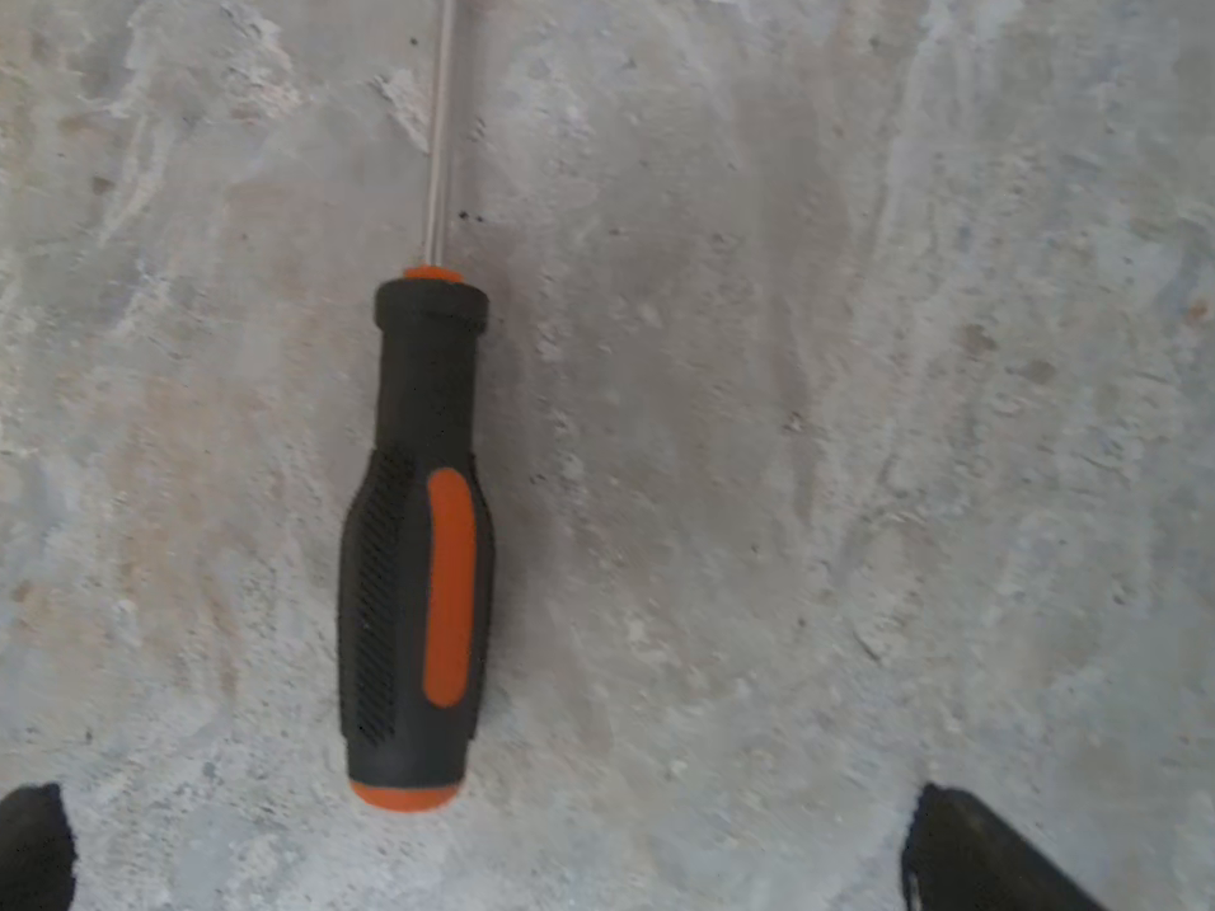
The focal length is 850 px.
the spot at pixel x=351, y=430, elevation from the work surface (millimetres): 0
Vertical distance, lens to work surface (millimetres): 190
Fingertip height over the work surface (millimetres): 90
